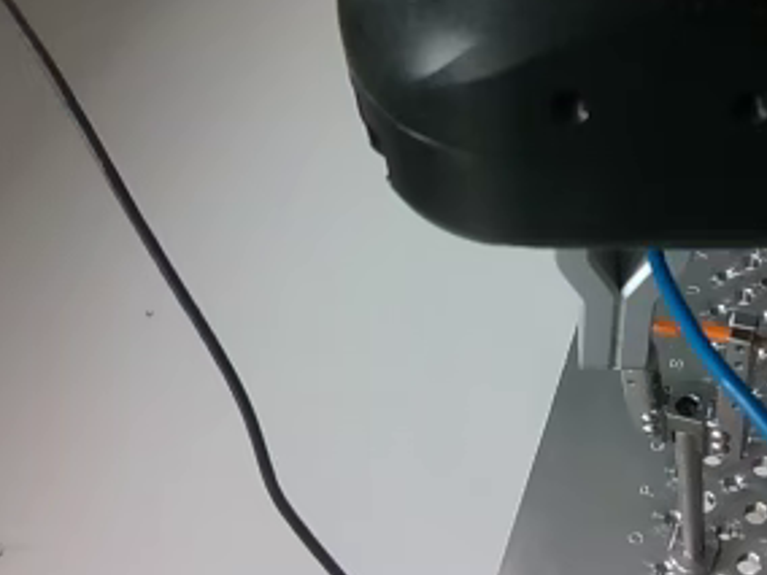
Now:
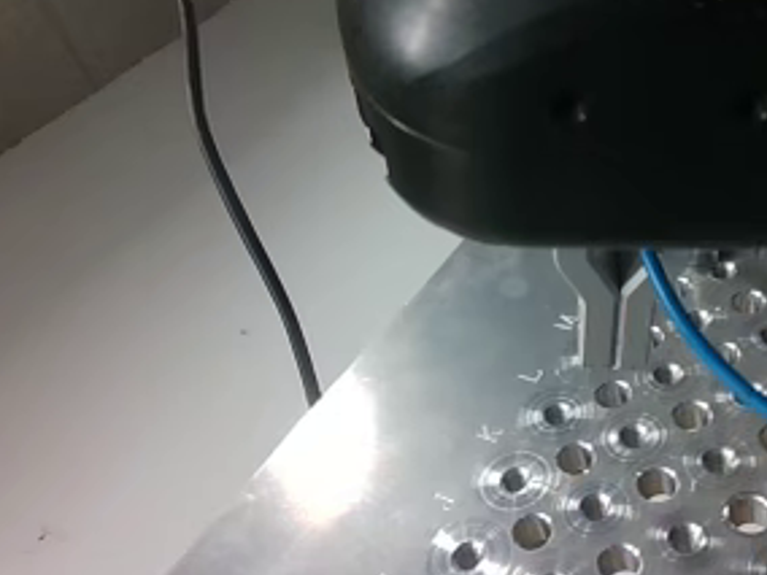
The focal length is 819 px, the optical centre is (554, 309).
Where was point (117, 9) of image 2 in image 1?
out of view
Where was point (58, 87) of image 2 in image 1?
out of view
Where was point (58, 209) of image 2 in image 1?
out of view
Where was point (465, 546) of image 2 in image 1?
out of view
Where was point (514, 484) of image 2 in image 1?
out of view
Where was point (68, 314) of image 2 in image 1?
out of view
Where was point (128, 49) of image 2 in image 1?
out of view
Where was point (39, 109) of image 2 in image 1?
out of view
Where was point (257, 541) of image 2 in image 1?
out of view
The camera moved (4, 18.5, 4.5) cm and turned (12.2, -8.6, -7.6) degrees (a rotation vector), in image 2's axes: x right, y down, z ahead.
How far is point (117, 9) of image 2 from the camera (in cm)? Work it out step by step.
In image 1: out of view, so can't triangulate
Estimated depth ≈ 246.0 cm
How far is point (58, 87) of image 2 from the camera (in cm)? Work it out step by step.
In image 1: out of view, so can't triangulate
Estimated depth ≈ 231.7 cm
